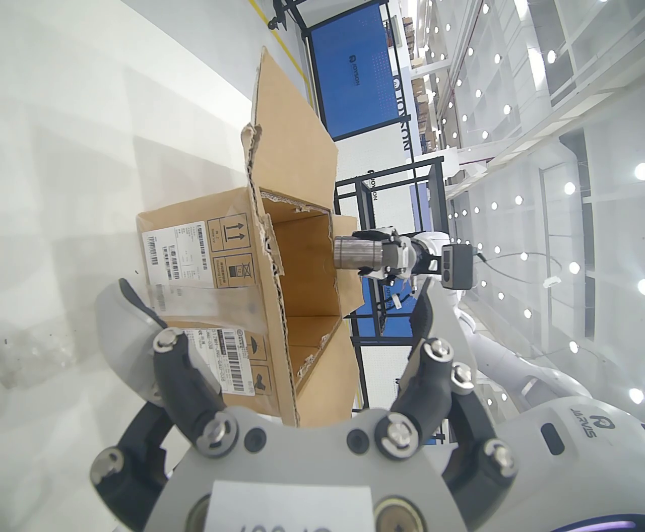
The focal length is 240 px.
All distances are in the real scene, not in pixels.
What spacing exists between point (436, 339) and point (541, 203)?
5782mm

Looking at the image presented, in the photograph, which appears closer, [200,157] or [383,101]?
[200,157]

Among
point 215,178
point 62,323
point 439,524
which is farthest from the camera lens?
point 215,178

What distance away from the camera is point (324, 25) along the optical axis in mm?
2916

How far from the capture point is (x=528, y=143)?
3.684 meters

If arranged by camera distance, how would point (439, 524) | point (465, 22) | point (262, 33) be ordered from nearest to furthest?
1. point (439, 524)
2. point (262, 33)
3. point (465, 22)

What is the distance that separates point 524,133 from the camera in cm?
369.9

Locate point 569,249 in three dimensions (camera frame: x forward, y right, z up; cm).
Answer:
(368.7, 429.9, 35.3)

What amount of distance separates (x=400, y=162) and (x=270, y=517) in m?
3.281

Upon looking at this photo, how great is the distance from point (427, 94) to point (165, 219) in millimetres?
6240

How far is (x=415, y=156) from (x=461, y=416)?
3.385 metres

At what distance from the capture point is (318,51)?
3.002 metres

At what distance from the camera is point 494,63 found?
12.205 ft

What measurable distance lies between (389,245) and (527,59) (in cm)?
514.5

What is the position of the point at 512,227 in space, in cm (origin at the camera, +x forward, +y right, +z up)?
(468.8, 411.6, 85.9)

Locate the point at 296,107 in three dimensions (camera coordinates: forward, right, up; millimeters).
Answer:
(271, -13, 187)

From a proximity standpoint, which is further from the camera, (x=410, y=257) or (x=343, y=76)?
(x=343, y=76)

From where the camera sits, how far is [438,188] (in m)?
1.005

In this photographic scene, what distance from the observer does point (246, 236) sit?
229 millimetres

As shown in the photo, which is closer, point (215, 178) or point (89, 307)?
point (89, 307)

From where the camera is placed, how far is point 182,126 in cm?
35.0

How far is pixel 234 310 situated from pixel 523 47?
543.3cm

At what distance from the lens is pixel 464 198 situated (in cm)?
569.1
